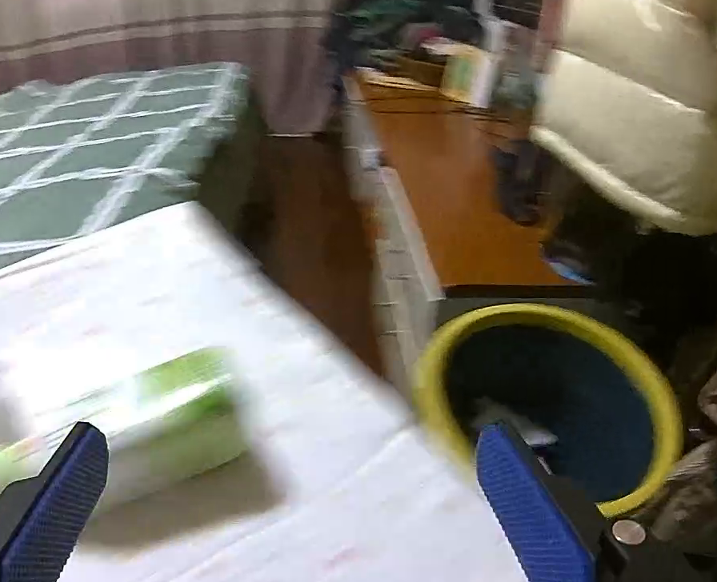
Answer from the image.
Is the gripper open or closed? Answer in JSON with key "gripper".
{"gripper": "open"}

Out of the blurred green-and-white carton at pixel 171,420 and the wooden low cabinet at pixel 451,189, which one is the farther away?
The wooden low cabinet

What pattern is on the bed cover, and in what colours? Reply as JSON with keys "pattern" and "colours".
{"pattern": "grid of lines", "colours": ["green", "white"]}

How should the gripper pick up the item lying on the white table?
Grip gently across its narrow sides

